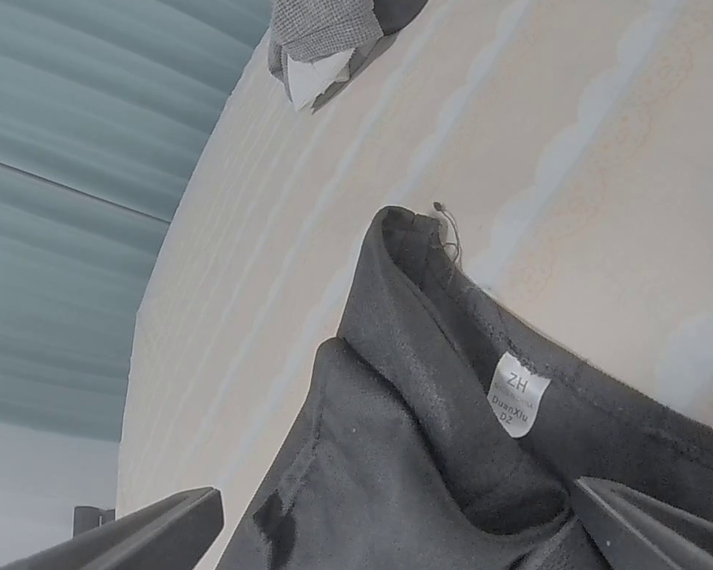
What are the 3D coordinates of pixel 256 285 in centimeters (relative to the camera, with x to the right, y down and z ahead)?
(-8.7, 0.0, 33.0)

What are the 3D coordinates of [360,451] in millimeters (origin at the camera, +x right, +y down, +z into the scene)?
(1, 63, 137)

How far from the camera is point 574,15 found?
13.2 centimetres

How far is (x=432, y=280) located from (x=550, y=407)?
68 mm

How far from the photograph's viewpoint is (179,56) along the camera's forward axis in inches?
47.87

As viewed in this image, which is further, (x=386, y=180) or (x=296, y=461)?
(x=386, y=180)

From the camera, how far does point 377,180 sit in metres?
0.218

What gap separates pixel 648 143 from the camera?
0.096m

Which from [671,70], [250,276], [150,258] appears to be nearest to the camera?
[671,70]

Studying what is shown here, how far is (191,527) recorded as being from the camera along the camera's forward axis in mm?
75

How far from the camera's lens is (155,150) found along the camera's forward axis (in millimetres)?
1379

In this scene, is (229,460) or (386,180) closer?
(386,180)

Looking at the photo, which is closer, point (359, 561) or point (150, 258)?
point (359, 561)

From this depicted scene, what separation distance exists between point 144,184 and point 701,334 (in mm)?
1709

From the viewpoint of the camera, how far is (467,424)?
10.7 cm

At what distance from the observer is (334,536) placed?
0.481 feet

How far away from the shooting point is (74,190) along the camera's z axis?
133.4 centimetres

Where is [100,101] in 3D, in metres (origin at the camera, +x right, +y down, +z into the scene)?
(-0.953, -0.678, 1.200)

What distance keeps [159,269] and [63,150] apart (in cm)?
71.0

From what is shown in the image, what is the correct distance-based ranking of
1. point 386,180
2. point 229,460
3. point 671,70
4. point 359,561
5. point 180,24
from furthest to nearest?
point 180,24 > point 229,460 > point 386,180 > point 359,561 > point 671,70

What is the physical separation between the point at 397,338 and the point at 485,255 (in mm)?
47

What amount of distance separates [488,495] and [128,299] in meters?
1.945

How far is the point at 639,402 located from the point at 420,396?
6.5 cm
